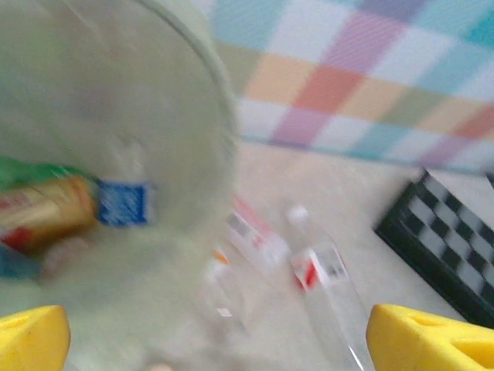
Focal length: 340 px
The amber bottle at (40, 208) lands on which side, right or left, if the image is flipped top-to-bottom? left
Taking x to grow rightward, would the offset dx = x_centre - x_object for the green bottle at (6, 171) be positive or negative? positive
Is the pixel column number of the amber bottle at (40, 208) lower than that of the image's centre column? yes
